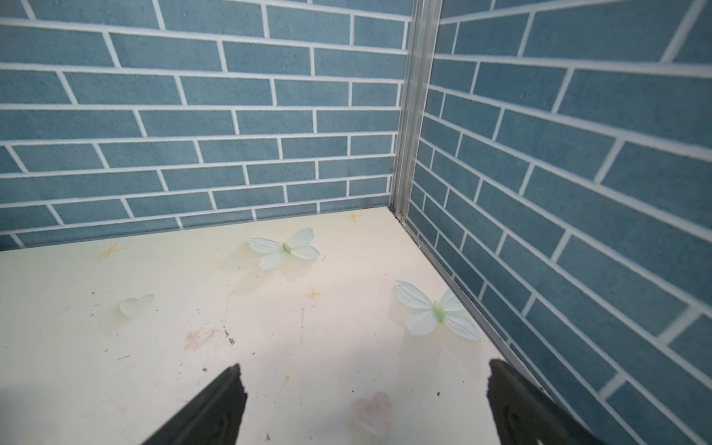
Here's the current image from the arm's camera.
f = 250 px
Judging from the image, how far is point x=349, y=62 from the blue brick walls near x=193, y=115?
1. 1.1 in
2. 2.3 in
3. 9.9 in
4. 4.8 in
3
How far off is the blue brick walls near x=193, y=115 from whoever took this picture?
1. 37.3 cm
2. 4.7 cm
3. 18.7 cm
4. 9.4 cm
1
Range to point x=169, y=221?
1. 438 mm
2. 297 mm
1
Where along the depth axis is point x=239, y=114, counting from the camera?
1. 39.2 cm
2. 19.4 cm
1
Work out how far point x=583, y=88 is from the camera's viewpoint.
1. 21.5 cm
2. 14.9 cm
1
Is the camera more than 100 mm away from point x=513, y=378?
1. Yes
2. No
2
